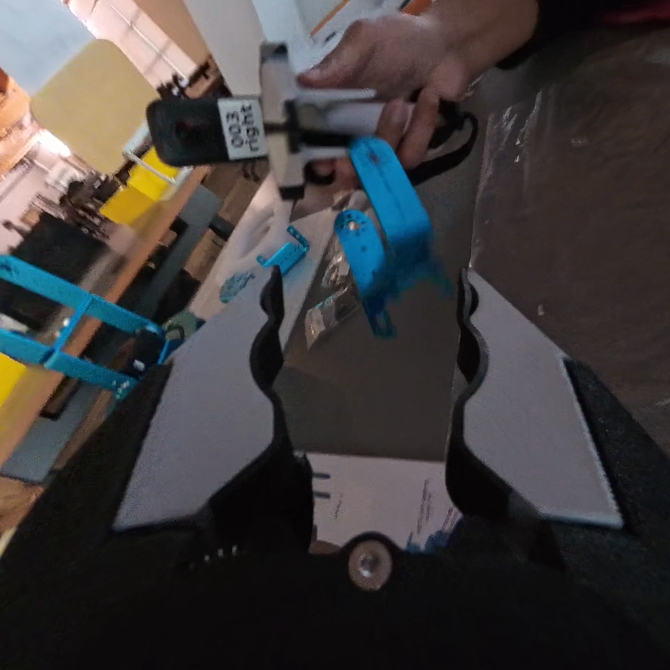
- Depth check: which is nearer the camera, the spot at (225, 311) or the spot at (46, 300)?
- I'd say the spot at (225, 311).
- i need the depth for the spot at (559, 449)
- Close to 68 millimeters.
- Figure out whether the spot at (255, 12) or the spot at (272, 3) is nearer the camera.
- Should be the spot at (255, 12).
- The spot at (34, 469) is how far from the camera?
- The camera is 1102 millimeters from the spot at (34, 469).
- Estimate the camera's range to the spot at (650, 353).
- It's 166 millimeters away.
